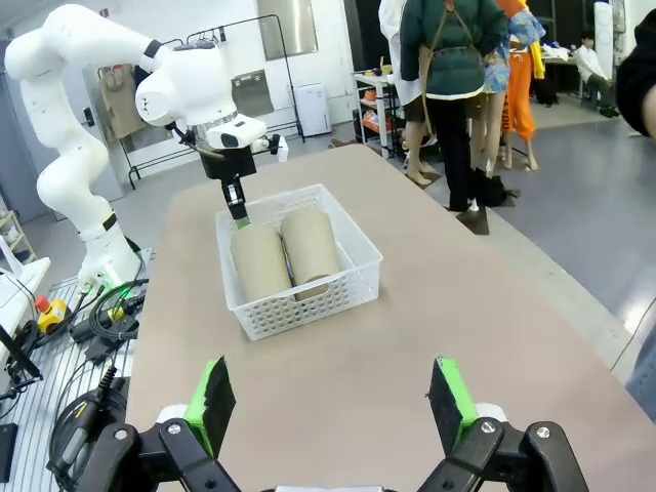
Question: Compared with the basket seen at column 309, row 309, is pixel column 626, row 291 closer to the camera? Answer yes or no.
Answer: no

